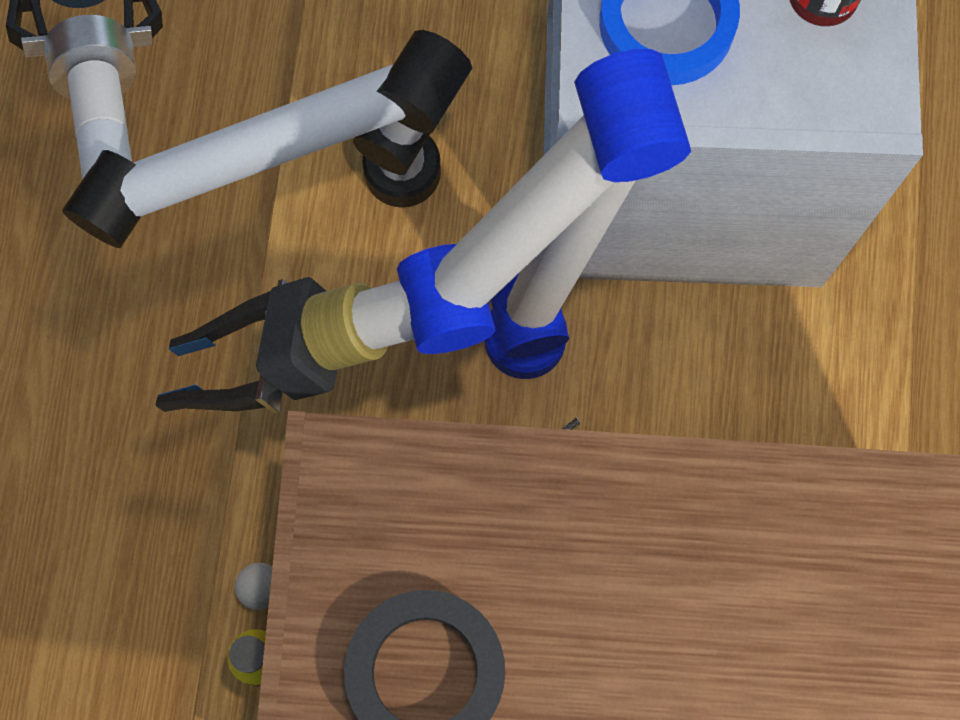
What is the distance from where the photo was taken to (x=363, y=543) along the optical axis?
111.2cm

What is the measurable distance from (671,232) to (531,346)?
0.525 ft

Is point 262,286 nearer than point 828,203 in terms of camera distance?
No

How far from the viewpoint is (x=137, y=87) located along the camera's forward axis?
7.510ft

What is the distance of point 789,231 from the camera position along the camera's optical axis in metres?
1.300

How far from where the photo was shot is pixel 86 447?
214.9cm

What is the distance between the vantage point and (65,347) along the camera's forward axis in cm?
218.6

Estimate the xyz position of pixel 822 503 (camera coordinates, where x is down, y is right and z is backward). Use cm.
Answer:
(10.8, 25.8, -112.0)

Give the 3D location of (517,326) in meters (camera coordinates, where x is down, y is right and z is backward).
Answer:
(-0.030, 0.033, -1.317)

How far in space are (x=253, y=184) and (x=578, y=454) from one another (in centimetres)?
124.3

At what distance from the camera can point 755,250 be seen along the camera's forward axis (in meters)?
1.352

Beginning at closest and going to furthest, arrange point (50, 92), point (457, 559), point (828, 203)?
1. point (457, 559)
2. point (828, 203)
3. point (50, 92)

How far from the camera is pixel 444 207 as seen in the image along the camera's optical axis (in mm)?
1471

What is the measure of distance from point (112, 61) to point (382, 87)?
0.284m

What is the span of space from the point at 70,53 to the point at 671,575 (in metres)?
0.699

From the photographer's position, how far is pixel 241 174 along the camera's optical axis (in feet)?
4.126

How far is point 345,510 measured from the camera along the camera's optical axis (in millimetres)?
1118

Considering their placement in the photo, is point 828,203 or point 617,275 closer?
point 828,203

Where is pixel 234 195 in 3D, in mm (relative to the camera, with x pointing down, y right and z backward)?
(-249, -371, -2246)

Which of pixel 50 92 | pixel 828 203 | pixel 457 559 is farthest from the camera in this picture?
pixel 50 92

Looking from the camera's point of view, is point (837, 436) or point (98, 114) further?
point (837, 436)

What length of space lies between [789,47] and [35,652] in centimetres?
142.4

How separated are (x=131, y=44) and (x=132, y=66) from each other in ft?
0.078
